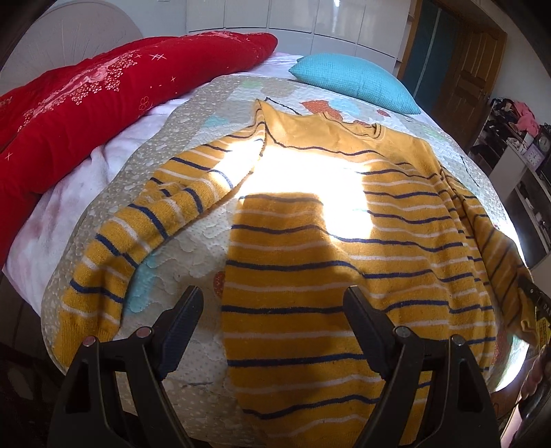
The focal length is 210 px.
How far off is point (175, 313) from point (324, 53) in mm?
771

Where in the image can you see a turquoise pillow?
(351,80)

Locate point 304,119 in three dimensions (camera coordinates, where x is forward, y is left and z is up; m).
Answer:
(0.371, -0.061, 0.216)

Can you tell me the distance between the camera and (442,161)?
38.3 centimetres

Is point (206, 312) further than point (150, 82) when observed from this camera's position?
No

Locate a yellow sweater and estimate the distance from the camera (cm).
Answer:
(327,248), 19.2 cm

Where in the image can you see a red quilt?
(86,103)

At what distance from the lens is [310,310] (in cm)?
15.6

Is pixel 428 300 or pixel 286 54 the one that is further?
pixel 286 54

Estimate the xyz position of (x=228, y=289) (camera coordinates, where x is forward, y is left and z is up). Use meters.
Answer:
(0.160, 0.035, -0.048)

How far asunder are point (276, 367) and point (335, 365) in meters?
0.04

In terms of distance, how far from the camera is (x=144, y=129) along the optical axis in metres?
0.34

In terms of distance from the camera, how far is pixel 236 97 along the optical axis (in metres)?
0.43

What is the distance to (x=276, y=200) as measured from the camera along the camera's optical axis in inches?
9.05

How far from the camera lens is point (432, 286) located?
0.16 m

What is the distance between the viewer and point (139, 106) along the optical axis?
0.33 m

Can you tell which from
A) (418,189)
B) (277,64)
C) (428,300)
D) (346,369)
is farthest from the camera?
(277,64)

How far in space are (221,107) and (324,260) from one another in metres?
0.39

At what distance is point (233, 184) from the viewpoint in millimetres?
211

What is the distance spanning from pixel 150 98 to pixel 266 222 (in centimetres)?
40.7
